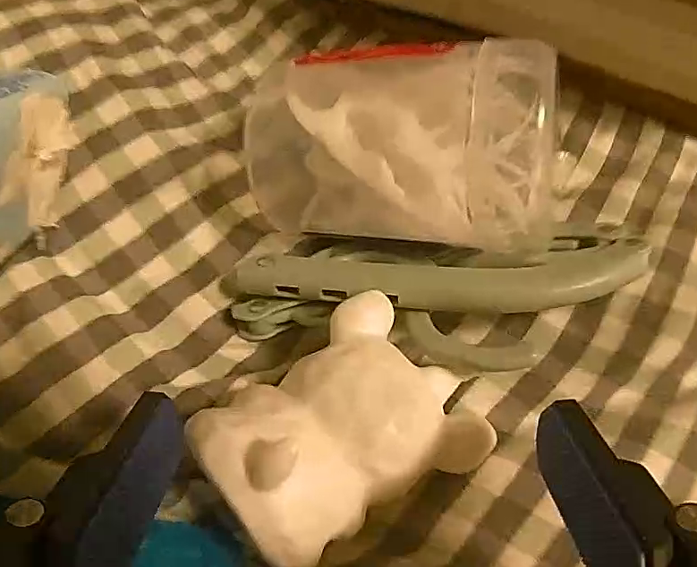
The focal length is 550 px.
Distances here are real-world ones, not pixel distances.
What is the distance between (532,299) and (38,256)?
14.2 centimetres

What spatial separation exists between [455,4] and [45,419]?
200mm

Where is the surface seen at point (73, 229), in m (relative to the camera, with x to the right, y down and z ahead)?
(-0.084, -0.016, 0.154)

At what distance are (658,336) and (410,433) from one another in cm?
8.2

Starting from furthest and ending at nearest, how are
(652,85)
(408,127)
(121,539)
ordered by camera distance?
1. (652,85)
2. (408,127)
3. (121,539)

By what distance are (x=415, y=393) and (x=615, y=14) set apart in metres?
0.145

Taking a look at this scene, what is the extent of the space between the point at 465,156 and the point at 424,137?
0.014 meters

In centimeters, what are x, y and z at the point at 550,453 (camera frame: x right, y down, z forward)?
(4.1, 3.5, 10.3)

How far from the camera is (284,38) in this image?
0.227 meters

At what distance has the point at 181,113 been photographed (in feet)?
0.606

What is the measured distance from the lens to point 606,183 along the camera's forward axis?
18.1 centimetres

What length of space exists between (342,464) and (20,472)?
0.078m

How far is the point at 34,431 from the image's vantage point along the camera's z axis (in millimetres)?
124

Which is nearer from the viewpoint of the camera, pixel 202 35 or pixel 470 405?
pixel 470 405

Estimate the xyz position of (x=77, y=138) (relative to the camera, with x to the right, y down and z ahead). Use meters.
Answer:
(-0.087, -0.045, 0.156)

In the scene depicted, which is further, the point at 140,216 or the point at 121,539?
the point at 140,216

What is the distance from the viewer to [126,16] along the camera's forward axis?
0.188 meters

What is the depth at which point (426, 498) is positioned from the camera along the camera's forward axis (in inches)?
5.33

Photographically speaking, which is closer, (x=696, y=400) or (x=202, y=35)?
(x=696, y=400)

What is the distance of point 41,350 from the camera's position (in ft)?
0.441

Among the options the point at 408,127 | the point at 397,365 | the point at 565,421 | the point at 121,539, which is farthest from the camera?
the point at 408,127

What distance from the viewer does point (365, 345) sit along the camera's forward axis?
0.446ft

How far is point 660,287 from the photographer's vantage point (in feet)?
0.493
